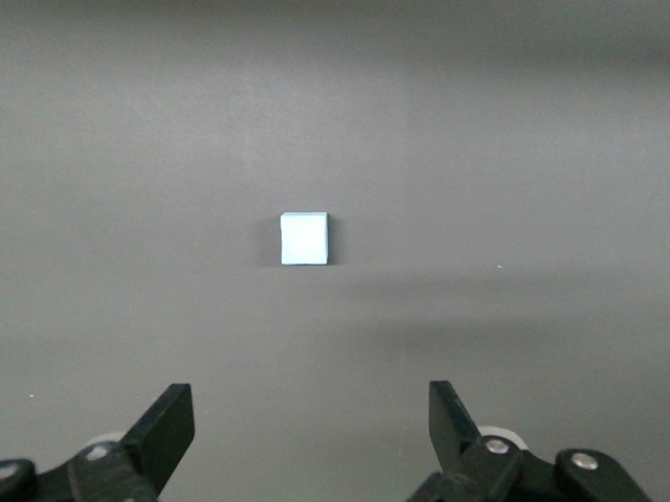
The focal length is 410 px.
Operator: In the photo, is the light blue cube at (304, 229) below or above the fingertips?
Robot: above
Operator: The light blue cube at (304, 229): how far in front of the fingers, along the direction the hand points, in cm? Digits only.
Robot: 37.1
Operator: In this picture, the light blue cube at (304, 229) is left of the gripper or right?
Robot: left
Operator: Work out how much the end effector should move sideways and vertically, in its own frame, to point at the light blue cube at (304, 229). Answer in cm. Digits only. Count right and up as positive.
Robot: [-3.5, 6.4]
